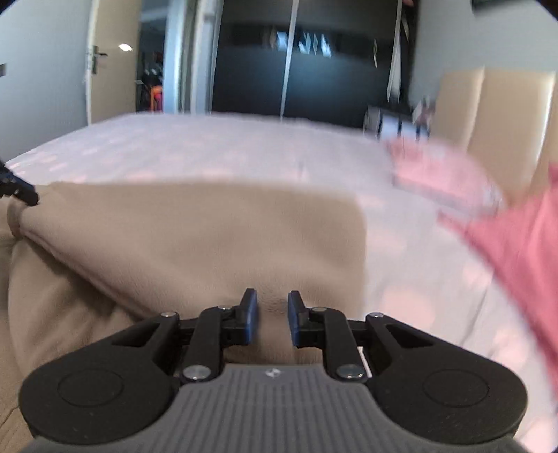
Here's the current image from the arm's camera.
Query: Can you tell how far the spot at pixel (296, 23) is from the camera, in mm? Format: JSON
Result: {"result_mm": 1735}
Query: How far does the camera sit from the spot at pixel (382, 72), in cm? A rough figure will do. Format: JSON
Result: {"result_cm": 181}
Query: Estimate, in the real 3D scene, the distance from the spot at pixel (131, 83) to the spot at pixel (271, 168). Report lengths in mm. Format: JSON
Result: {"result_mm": 2590}
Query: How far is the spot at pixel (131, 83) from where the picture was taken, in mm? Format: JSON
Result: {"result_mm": 2154}
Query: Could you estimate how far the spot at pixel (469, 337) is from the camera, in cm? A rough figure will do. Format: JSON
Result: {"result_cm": 25}
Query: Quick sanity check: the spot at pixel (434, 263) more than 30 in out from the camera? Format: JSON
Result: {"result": false}
